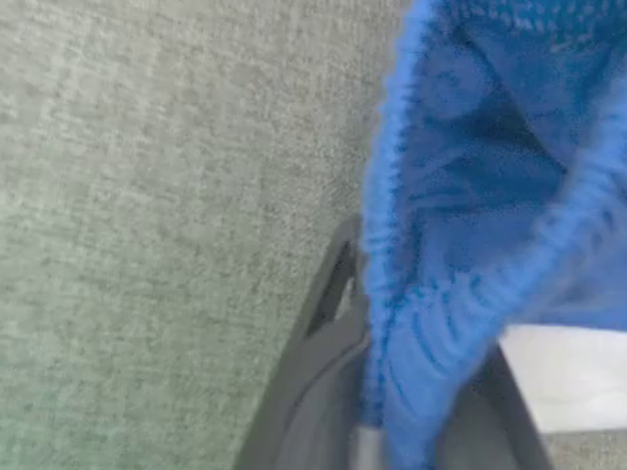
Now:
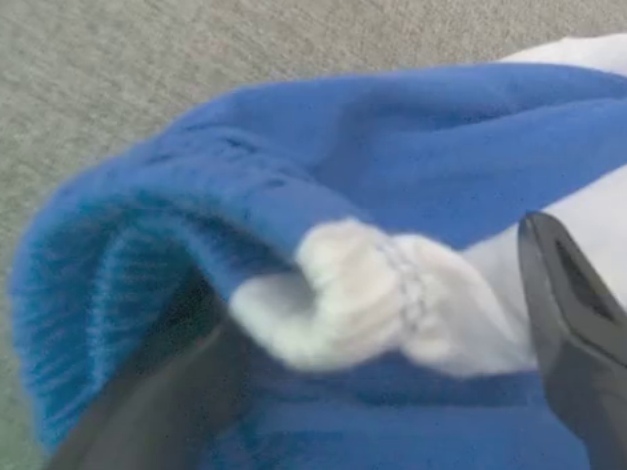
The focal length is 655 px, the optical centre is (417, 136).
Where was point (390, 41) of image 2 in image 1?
out of view
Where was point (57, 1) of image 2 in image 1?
out of view
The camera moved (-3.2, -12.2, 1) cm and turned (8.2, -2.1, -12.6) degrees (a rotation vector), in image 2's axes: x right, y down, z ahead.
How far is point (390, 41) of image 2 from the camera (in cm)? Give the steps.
In image 1: out of view, so can't triangulate
Depth by eye ≈ 14.8 cm
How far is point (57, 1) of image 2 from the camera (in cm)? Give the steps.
In image 1: out of view, so can't triangulate
Depth by eye ≈ 10.7 cm
